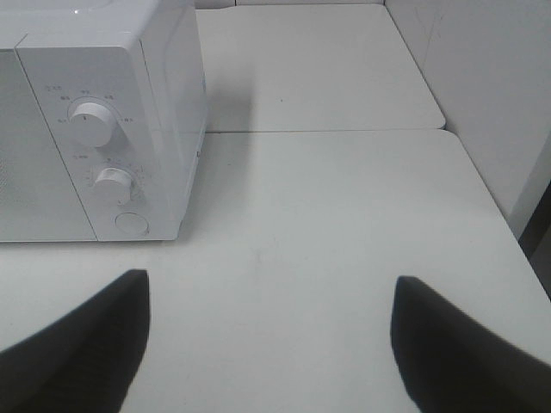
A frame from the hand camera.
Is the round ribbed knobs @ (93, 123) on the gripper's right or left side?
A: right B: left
B
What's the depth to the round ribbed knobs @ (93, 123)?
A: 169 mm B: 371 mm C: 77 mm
B
